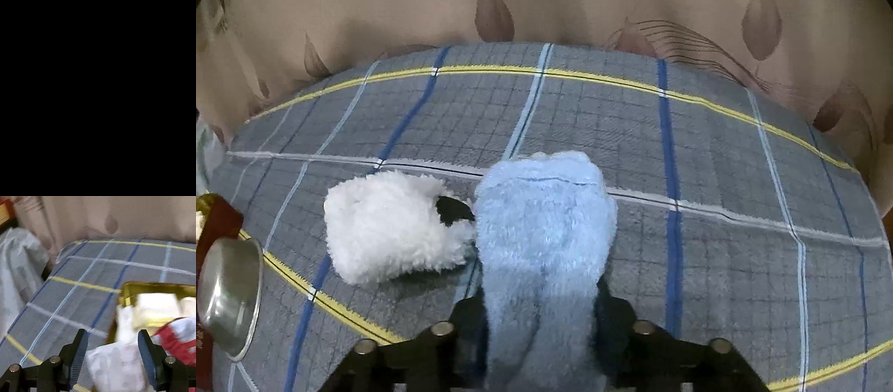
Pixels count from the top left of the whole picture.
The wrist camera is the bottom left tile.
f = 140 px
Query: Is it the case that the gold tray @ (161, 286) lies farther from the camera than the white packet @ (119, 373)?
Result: yes
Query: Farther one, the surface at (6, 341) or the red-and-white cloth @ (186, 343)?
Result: the surface at (6, 341)
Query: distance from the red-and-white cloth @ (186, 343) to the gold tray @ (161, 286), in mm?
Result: 134mm
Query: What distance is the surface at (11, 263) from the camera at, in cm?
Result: 63.8cm
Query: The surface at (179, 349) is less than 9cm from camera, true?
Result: no
